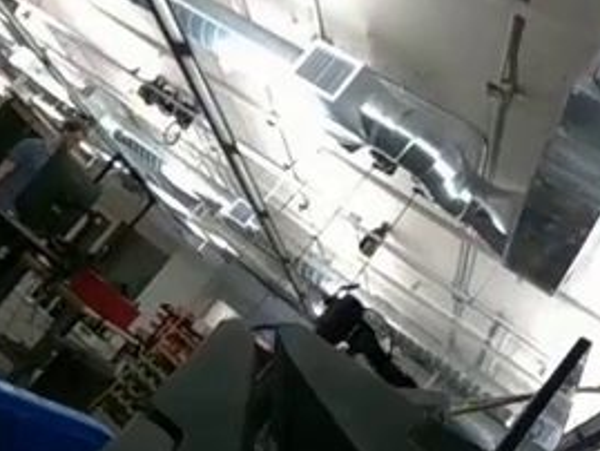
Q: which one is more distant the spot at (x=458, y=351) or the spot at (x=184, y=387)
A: spot at (x=458, y=351)
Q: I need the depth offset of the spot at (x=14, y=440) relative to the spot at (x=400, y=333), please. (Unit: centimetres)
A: -494
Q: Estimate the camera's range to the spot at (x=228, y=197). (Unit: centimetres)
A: 536
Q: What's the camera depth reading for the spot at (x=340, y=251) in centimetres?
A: 538
